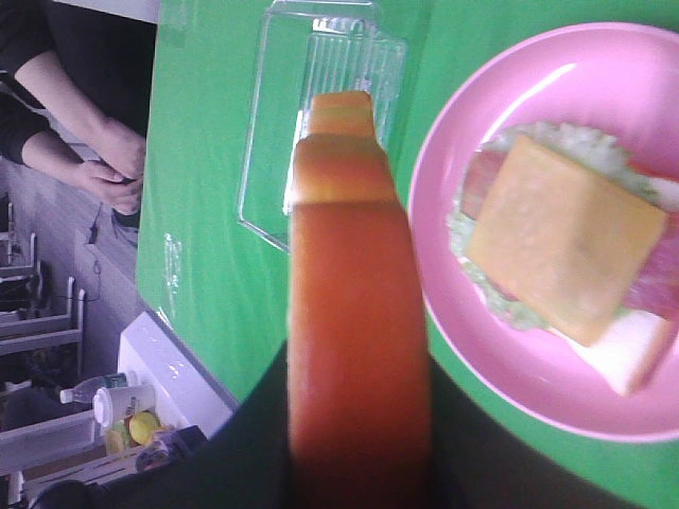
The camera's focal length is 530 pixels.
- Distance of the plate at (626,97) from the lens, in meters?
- 0.285m
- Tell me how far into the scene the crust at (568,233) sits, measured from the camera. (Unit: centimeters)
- 27.3cm
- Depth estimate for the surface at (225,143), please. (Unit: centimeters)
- 58.2cm
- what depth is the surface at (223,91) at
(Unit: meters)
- 0.580m
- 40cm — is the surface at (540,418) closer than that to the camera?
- yes
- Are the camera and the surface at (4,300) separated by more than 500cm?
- no
